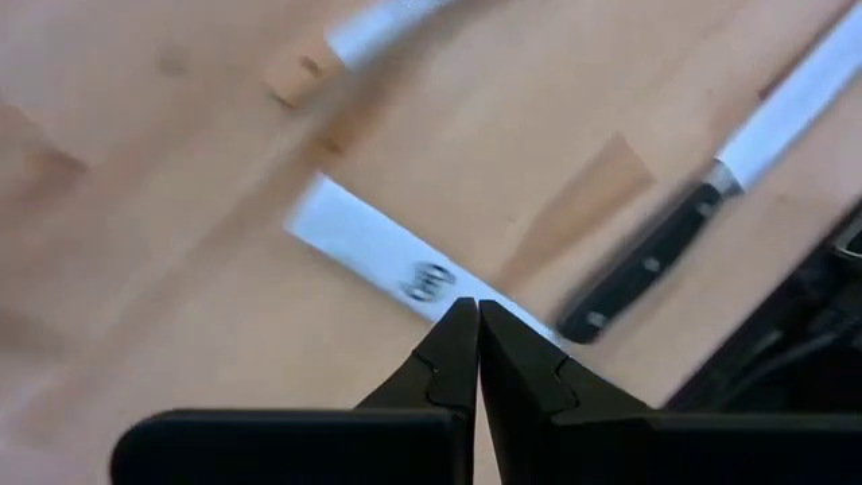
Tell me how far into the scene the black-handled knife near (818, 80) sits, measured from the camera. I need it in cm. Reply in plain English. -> Its depth is about 21.6 cm.
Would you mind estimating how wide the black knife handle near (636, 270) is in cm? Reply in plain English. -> Looks like 2.0 cm.
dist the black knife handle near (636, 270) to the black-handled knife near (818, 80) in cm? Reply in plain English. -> Looks like 13.6 cm.
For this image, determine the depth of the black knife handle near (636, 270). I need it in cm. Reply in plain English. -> 20.4 cm or so.
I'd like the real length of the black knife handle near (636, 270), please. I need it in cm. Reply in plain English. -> Approximately 10.2 cm.
